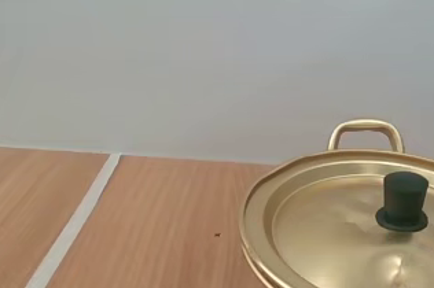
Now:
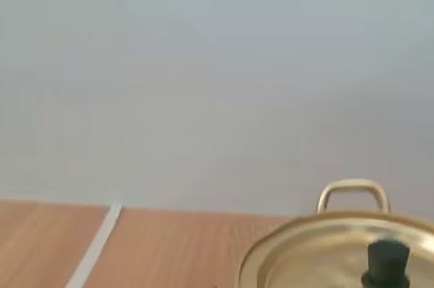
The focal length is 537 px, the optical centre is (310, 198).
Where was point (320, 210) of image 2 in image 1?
[331, 149]
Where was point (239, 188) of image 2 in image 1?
[244, 135]
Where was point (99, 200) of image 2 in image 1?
[96, 149]
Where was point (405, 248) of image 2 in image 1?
[424, 182]
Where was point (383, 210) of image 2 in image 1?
[398, 151]
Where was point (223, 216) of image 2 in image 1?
[227, 164]
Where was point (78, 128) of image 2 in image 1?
[75, 69]
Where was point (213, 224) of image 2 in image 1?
[217, 172]
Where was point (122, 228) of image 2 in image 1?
[122, 175]
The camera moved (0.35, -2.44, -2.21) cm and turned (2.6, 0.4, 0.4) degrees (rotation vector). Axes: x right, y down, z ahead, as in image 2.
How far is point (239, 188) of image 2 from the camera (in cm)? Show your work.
In image 1: (244, 135)
Lens distortion: small
With the camera's turn undone = (244, 135) rotated by (-2.6, -0.4, -0.4) degrees = (240, 160)
Disparity in y = 160 - 188 = -28 px
Pixels from centre = 160 - 198 = -38 px
Depth = (focal length × move down - pixels from centre × move ahead) / disparity = (537 × (-2.44) - (-38) × (-2.21)) / (-28) = (-1310.28 - 83.98) / (-28) = -1394.26 / (-28) = 49.8 cm
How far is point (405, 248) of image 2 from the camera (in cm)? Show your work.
In image 1: (424, 182)
Lens distortion: small
With the camera's turn undone = (424, 182) rotated by (-2.6, -0.4, -0.4) degrees = (420, 206)
Disparity in y = 206 - 248 = -42 px
Pixels from centre = 206 - 198 = 8 px
Depth = (focal length × move down - pixels from centre × move ahead) / disparity = (537 × (-2.44) - 8 × (-2.21)) / (-42) = (-1310.28 - (-17.68)) / (-42) = -1292.6 / (-42) = 30.8 cm
